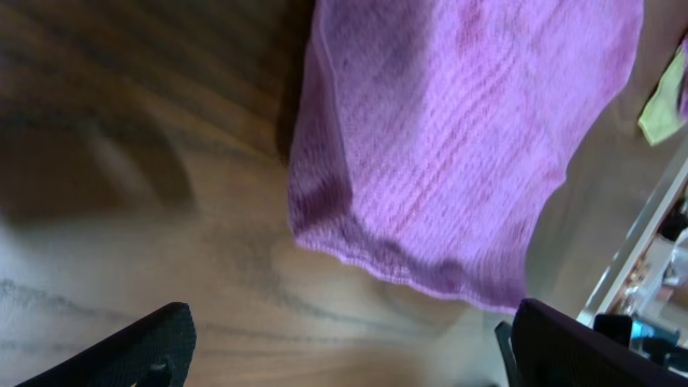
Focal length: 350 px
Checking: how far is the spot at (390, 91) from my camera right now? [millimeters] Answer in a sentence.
Its depth is about 159 mm.
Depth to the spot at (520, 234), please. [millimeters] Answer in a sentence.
I'd say 321 mm.
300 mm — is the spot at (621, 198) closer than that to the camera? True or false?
false
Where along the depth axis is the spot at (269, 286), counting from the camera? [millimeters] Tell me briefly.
About 164 mm from the camera.
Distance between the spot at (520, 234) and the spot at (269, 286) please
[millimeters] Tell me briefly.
approx 252 mm
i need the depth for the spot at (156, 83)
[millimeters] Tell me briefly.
103 mm, roughly.
